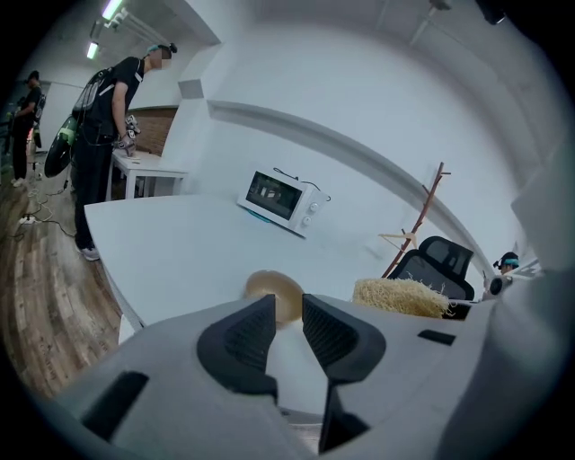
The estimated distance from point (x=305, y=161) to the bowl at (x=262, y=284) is 103 centimeters.
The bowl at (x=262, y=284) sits 24 centimeters from the camera.
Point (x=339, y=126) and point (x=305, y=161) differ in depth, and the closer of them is point (x=339, y=126).
